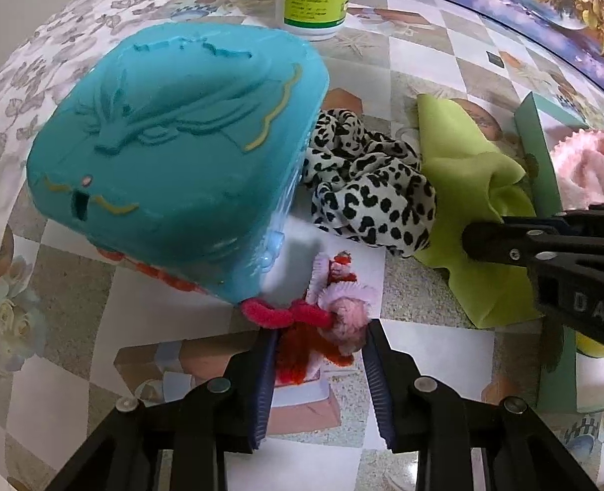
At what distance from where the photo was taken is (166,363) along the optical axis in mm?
120

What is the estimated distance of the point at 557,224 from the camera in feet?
0.33

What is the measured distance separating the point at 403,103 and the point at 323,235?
0.12 m

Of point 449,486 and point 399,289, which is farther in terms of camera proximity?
point 399,289

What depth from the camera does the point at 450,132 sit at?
0.17 metres

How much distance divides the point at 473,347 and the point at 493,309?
0.072 feet

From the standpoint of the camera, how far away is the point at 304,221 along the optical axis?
0.15 metres

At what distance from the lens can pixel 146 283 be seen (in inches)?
5.24

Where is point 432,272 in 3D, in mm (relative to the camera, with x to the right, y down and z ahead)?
(65, 13, 143)

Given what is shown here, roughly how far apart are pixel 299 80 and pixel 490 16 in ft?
1.45

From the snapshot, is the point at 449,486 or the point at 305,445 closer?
the point at 449,486

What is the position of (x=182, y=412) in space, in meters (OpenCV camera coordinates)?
(-0.031, 0.042, 0.065)

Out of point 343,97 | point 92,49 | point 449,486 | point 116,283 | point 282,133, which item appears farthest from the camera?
point 92,49

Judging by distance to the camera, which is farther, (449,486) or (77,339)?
(77,339)

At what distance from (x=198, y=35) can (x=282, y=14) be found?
16.8 cm

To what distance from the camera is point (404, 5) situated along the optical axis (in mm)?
256

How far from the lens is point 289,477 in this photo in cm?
10.4

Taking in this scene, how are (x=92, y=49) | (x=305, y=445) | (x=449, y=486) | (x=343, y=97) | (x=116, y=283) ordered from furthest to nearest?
(x=92, y=49)
(x=343, y=97)
(x=116, y=283)
(x=305, y=445)
(x=449, y=486)

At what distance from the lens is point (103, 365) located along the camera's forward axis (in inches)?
4.58

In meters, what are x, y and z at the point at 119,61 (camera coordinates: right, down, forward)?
(-0.057, -0.056, 0.068)

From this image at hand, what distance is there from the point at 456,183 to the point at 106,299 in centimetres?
18.1

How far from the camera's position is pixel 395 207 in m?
0.10
